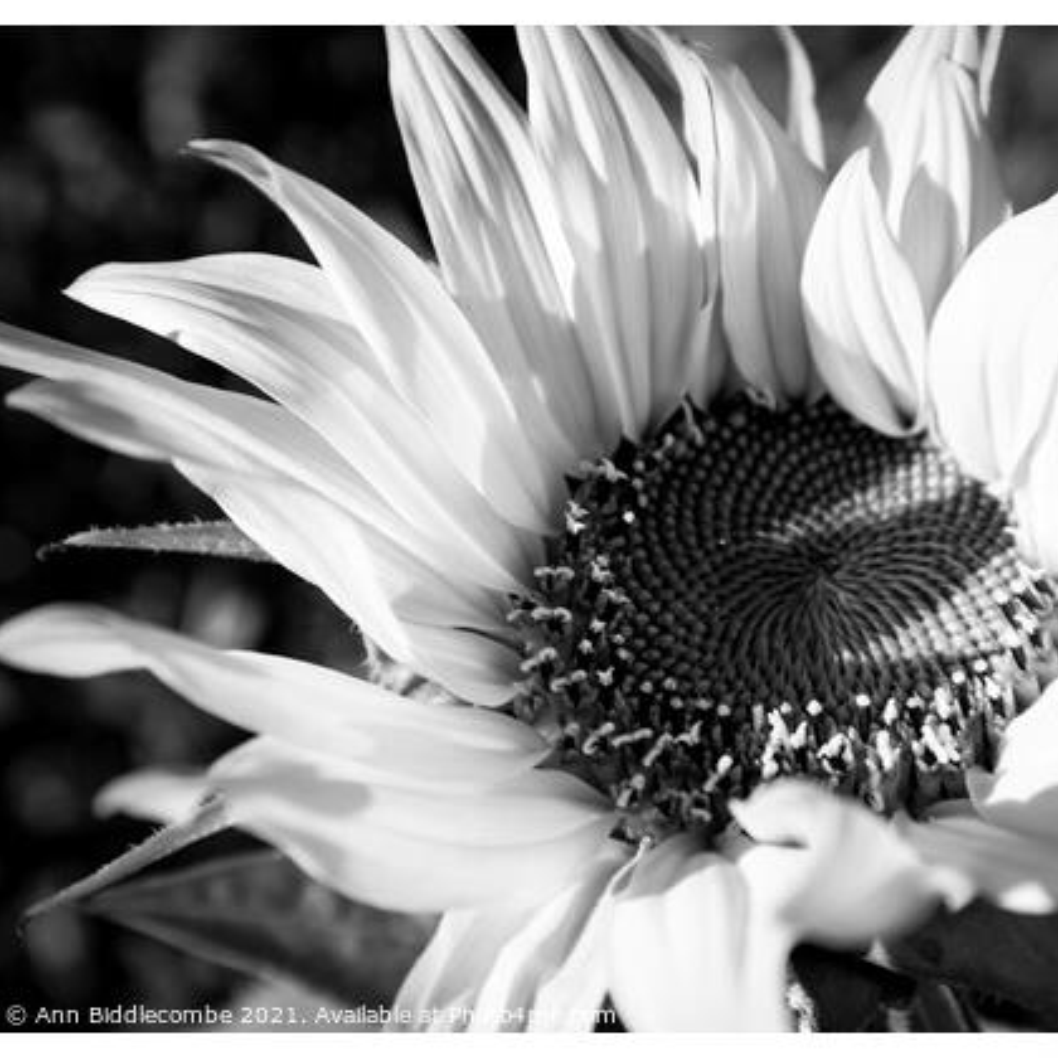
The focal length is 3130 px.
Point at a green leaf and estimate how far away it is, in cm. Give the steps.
Position in the image: (273, 925)
Endpoints: (99, 893), (414, 958)
Size in pixels = √((414 − 99)² + (958 − 893)²) = 322 px
Physical size ≈ 3.8 cm
Depth = focal length × physical size / size in pixels = 3130 × 3.8 / 322 = 36.9 cm
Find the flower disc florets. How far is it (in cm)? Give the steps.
Position in the image: (779, 615)
Endpoints: (522, 631), (1051, 595)
Size in pixels = √((1051 − 522)² + (631 − 595)²) = 530 px
Physical size ≈ 6.7 cm
Depth = focal length × physical size / size in pixels = 3130 × 6.7 / 530 = 39.6 cm
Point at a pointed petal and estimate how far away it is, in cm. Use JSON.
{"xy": [177, 419], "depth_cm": 36.9}
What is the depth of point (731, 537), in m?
0.410
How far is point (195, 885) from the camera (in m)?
0.365
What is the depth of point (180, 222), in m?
0.527
